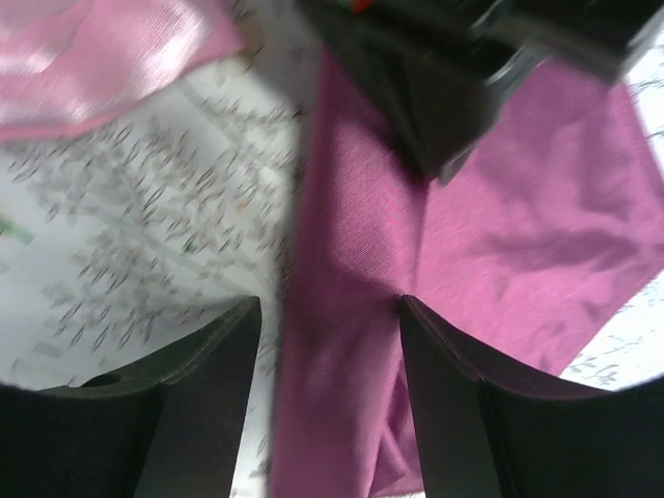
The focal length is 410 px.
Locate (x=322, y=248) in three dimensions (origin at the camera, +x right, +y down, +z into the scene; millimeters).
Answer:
(-4, -2, 147)

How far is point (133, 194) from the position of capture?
12.6 centimetres

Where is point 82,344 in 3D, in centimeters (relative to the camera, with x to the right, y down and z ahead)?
(-8.3, 3.0, 13.4)

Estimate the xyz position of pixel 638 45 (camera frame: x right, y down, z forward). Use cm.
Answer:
(3.8, -2.6, 5.0)

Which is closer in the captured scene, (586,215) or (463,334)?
(463,334)

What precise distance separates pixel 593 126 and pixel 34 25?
0.720 feet

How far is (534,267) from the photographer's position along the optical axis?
0.208 m

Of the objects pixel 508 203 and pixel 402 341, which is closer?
pixel 402 341

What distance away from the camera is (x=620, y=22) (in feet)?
0.160

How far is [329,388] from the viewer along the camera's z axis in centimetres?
16.4

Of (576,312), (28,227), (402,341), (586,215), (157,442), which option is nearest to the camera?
(157,442)

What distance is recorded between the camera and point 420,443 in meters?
0.114

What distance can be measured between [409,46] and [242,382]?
0.098 m

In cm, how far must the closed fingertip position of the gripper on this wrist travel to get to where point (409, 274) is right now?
3.5

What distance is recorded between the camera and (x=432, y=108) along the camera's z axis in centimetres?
9.2

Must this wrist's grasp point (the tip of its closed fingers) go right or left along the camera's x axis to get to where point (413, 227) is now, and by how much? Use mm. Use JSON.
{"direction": "right", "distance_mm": 33}

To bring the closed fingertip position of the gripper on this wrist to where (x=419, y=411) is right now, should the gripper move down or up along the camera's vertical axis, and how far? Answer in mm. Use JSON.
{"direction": "down", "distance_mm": 25}

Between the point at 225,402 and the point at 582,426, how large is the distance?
8.2cm

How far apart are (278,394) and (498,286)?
0.117m

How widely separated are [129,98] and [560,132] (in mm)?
179

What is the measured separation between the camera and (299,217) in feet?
0.491

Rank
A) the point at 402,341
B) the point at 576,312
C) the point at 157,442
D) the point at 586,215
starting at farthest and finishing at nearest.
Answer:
the point at 576,312, the point at 586,215, the point at 402,341, the point at 157,442

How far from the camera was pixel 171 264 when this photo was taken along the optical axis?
13.7cm

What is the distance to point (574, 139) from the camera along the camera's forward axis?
0.627ft

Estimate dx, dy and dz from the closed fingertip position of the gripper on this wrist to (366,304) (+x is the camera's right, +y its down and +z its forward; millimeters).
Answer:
(15, 0, 7)

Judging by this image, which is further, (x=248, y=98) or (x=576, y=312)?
(x=576, y=312)

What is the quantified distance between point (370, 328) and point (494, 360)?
7.6 cm
